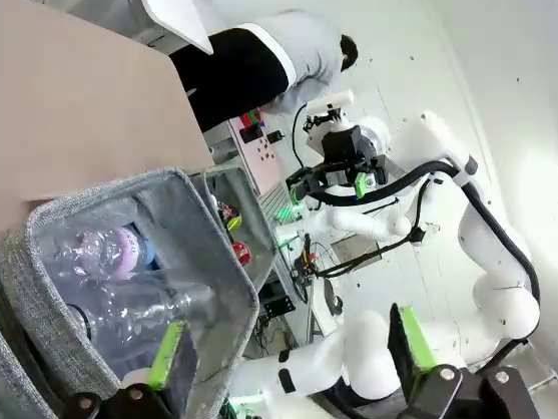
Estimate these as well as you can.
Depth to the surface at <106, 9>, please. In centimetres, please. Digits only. 146.7
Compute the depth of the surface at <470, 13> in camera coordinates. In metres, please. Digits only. 2.244
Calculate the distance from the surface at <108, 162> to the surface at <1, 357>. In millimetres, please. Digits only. 352
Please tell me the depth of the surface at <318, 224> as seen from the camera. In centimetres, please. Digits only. 183.4
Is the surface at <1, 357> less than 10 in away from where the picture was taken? yes
